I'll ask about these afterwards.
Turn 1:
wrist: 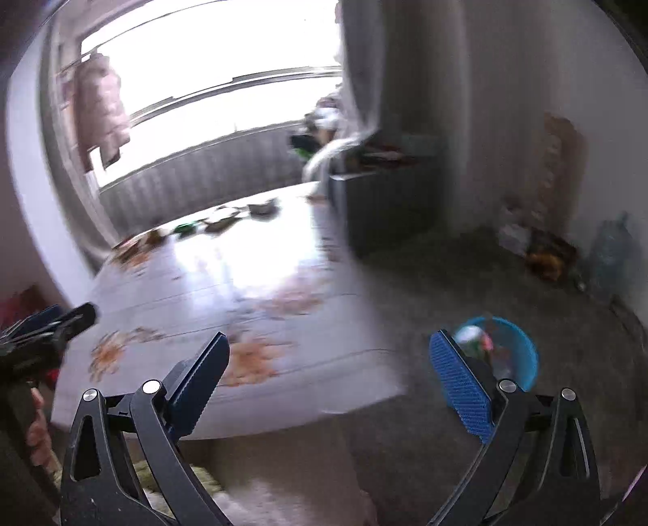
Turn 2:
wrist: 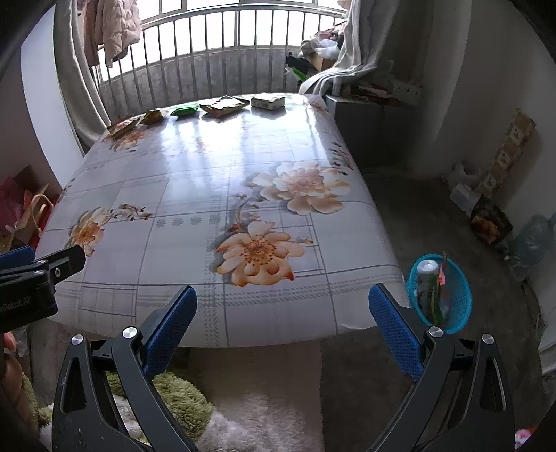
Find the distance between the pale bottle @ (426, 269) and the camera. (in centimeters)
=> 47.5 centimeters, roughly.
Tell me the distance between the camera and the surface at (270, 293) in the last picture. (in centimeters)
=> About 18.9 centimeters from the camera.
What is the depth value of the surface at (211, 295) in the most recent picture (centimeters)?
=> Roughly 18.5 centimeters from the viewpoint.
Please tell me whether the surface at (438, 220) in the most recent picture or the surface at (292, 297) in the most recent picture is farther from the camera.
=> My answer is the surface at (438, 220) in the most recent picture.
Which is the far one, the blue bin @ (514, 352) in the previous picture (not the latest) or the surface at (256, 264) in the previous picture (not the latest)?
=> The blue bin @ (514, 352) in the previous picture (not the latest) is further away.
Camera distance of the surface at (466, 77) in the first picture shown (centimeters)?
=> Roughly 75.9 centimeters.
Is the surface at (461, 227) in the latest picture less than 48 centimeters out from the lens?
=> No
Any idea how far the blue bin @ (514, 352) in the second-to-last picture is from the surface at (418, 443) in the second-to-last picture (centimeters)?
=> approx 35.4 centimeters
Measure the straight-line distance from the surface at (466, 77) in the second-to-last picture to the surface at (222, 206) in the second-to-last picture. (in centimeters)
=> Somewhere around 116.1 centimeters.
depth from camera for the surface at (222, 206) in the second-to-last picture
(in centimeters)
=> The camera is 58.7 centimeters from the surface at (222, 206) in the second-to-last picture.
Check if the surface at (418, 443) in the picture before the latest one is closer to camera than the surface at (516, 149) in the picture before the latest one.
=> Yes
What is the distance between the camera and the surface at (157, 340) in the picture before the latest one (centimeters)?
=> It's about 28.6 centimeters away.
